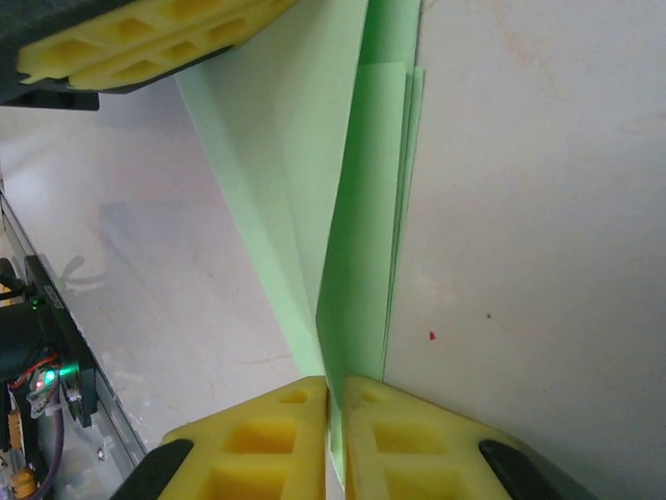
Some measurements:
Question: What's the camera's distance to the spot at pixel (634, 71)? Reply in plain English.
Answer: I'd estimate 4.9 centimeters.

Question: What depth does the camera see the spot at pixel (120, 472) at? Reply in plain English.
Answer: 28.6 centimeters from the camera.

Question: does the spot at pixel (135, 126) sit closer to the lens than the spot at pixel (321, 168) does
Answer: no

